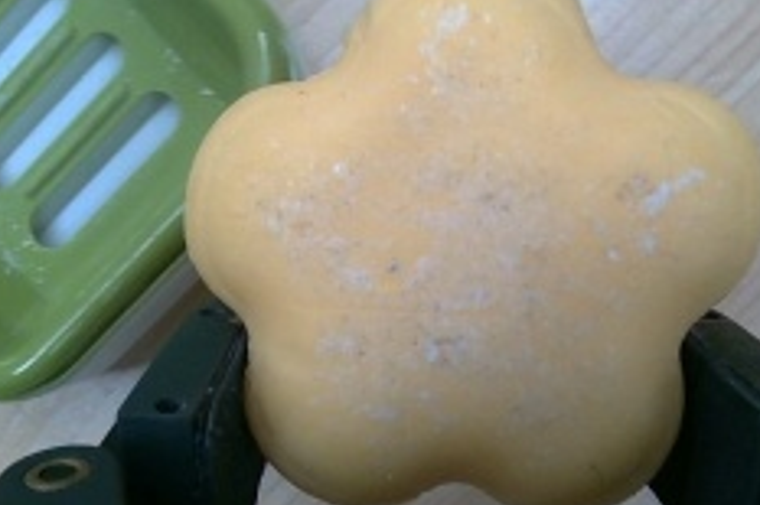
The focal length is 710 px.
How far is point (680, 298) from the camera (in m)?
0.076
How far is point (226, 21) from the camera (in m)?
0.121
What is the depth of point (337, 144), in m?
0.074
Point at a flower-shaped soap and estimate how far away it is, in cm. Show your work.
Position in the image: (477, 206)
Edges: (247, 99), (678, 422)
Apparent span = sqrt((678 - 247)^2 + (422 - 99)^2) = 539 px
True span: about 6.1 cm
Distance = focal length * true span / apparent span = 710 * 6.1 / 539 = 8.0 cm
